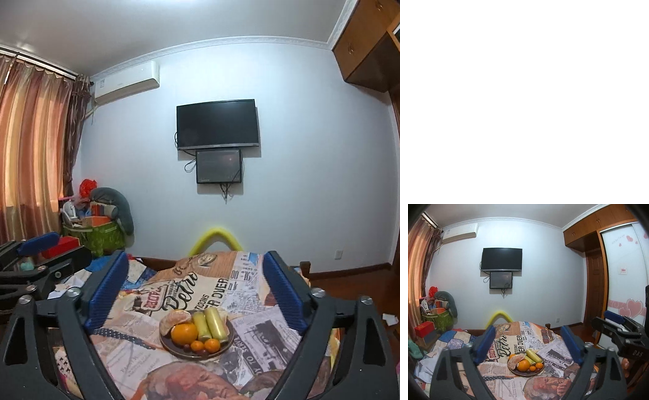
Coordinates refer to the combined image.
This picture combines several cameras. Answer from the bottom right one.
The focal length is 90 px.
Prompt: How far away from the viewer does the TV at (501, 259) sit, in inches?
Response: The depth is 56.8 inches.

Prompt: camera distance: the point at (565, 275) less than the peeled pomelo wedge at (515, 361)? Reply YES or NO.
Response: NO

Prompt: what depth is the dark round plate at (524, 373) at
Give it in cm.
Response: It's 33.2 centimetres away.

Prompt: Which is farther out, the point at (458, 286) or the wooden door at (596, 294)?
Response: That's the wooden door at (596, 294).

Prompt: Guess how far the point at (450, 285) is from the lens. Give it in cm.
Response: Around 126.8 centimetres.

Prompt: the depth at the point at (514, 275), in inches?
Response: Looks like 63.8 inches.

